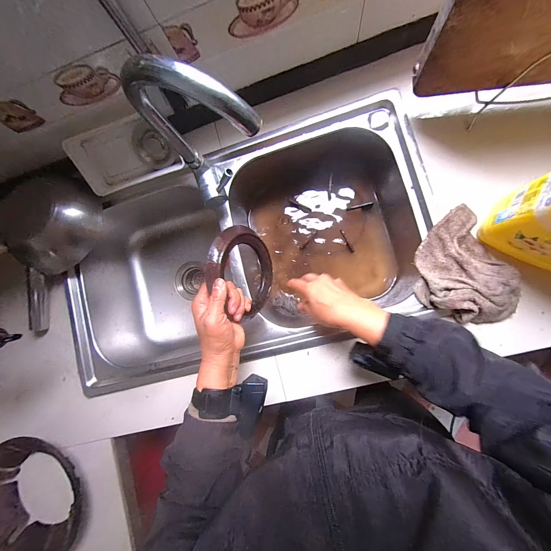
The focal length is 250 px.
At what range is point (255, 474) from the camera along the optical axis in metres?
0.24

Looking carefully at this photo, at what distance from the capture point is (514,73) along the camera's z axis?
36.7cm

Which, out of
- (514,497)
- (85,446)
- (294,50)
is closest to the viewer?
(514,497)

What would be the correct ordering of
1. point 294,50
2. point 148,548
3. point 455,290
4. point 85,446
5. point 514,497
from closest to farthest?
1. point 514,497
2. point 148,548
3. point 455,290
4. point 294,50
5. point 85,446

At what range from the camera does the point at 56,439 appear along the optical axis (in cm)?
53.7

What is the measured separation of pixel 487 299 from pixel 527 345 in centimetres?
11.4

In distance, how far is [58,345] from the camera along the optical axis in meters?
0.65

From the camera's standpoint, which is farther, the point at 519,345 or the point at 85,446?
the point at 85,446

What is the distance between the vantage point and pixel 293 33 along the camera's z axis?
17.18 inches

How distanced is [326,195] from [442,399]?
511mm

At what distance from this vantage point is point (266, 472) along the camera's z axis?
23.3 cm

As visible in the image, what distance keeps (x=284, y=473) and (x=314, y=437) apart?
4.4 cm

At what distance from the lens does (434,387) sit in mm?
299

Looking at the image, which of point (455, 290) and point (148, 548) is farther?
point (455, 290)

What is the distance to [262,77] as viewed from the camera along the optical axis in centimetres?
48.5

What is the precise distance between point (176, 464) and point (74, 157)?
0.55 meters

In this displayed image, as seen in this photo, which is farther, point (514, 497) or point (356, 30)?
point (356, 30)

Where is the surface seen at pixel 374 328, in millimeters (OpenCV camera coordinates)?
(132, 71, 337)

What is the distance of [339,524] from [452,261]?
402mm

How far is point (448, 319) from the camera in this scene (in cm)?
44.4

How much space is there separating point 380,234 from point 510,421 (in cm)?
44.4

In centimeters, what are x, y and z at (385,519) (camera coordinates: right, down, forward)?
(7.6, 16.9, 17.5)

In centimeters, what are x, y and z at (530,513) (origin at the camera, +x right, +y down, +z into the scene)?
(16.4, 15.2, 16.3)
